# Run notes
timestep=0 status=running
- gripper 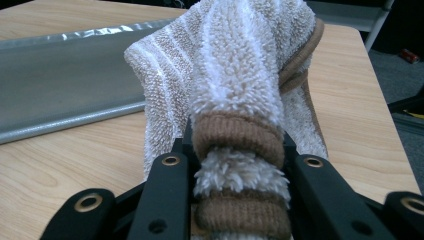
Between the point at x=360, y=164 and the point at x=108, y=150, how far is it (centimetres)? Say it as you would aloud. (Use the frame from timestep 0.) Twenty-three centimetres
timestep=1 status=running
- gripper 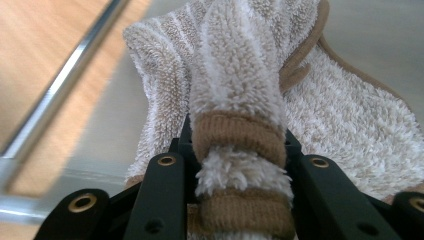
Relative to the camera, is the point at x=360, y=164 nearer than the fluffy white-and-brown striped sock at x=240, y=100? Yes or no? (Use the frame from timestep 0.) No
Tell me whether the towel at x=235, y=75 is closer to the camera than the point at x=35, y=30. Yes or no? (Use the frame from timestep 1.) Yes
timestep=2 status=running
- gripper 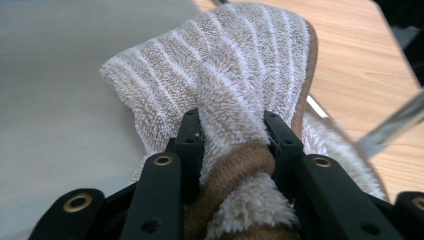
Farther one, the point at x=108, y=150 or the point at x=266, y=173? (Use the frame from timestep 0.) The point at x=108, y=150
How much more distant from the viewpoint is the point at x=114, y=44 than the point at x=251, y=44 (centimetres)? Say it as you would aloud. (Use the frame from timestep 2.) Six centimetres
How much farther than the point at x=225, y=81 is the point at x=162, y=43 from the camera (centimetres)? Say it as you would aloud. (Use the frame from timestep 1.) Three centimetres
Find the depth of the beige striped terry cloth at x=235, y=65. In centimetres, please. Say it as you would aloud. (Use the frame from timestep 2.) Eleven centimetres
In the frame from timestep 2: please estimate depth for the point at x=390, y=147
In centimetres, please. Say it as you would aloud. Fifteen centimetres
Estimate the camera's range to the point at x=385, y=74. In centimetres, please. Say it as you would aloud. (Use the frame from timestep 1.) Sixteen centimetres
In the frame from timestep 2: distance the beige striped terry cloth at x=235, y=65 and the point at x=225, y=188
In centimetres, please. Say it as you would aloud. Six centimetres
